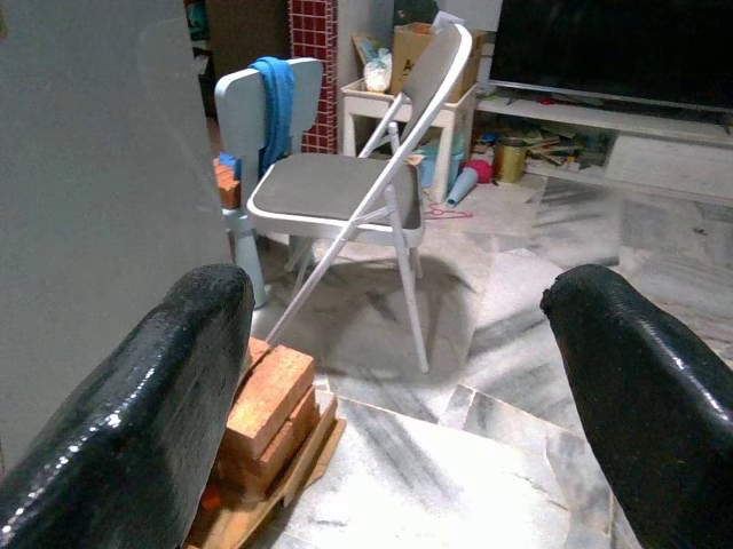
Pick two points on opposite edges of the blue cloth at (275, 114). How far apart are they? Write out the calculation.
Actual size ≈ 24.0 cm
Endpoints: (270, 57), (279, 158)
Size in the image = √((279 - 270)² + (158 - 57)²) = 101 px
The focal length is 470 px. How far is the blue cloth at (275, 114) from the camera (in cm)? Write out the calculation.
Depth = focal length × actual size / size in the image = 470 × 24.0 / 101 = 111.7 cm
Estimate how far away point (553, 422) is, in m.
1.027
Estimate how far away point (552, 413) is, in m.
1.047
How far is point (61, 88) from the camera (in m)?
0.423
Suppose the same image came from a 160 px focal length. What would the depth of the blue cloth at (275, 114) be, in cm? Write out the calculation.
Depth = focal length × actual size / size in the image = 160 × 24.0 / 101 = 38.0 cm
